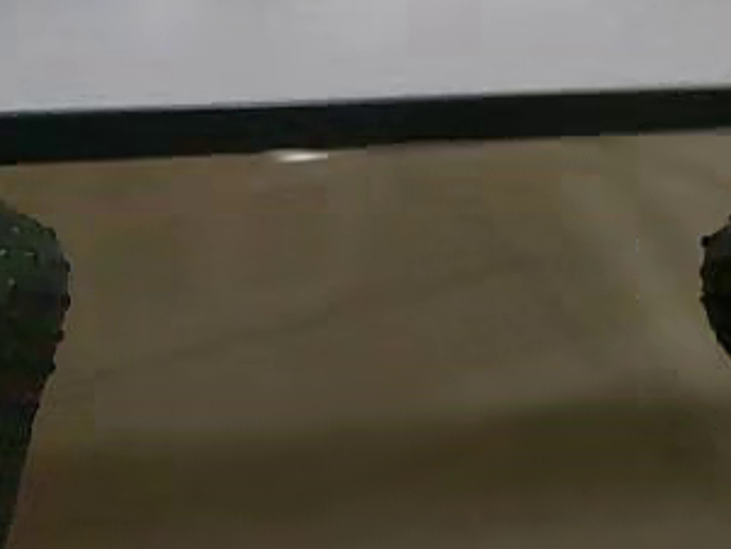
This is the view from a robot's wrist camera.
### Using depth, how far is the spot at pixel (47, 98) from the spot at pixel (32, 309) in cm?
14.9 centimeters

### Can you tell if the spot at pixel (377, 115) is closer to the camera than the spot at pixel (3, 317)?
No

### Let me know the depth of the spot at pixel (47, 98). (Unit: cm)
22.5 centimeters

### how far away is the spot at pixel (404, 115) from the camera in this shot
(Unit: cm)
24.1 centimeters

